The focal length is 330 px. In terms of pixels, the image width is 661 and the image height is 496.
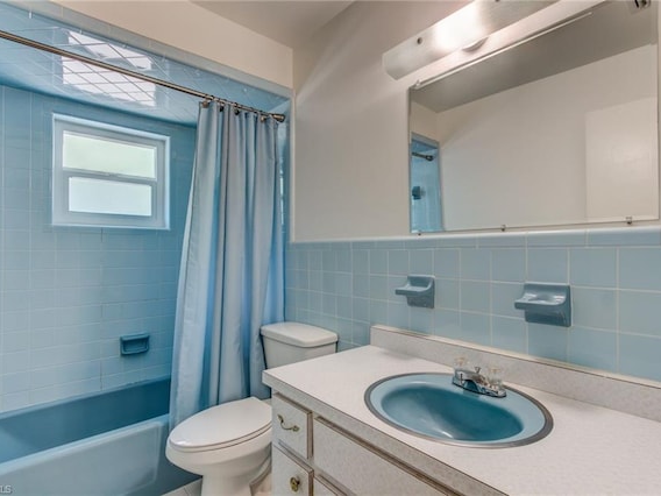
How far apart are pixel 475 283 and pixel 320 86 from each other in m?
1.31

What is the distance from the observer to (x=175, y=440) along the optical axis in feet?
4.29

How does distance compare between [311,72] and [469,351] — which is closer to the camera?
[469,351]

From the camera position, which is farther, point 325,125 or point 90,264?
point 90,264

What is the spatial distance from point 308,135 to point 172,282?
143 cm

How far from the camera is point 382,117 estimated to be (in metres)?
1.43

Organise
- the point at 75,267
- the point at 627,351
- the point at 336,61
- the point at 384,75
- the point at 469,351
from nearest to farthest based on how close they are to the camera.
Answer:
the point at 627,351 → the point at 469,351 → the point at 384,75 → the point at 336,61 → the point at 75,267

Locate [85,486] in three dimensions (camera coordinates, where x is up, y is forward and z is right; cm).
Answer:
(-104, 147, -107)

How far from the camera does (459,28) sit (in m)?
1.08

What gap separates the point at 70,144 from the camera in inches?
81.9

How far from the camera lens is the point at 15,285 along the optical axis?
1869 millimetres

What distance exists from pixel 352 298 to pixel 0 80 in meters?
2.18

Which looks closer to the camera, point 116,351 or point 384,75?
point 384,75

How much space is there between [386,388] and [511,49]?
1117 mm

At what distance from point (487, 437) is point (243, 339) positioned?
1.30 m

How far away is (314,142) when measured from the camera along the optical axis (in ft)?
5.98

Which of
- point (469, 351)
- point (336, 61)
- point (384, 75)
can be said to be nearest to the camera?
point (469, 351)

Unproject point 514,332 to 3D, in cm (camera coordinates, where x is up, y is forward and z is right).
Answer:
(-26, 101, 56)

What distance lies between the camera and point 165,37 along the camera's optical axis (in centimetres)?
153

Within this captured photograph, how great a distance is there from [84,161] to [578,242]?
260 cm

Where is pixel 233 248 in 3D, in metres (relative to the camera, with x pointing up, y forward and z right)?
(0.00, 1.73, -0.50)

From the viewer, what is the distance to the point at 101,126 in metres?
2.16

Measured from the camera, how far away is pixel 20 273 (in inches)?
74.1
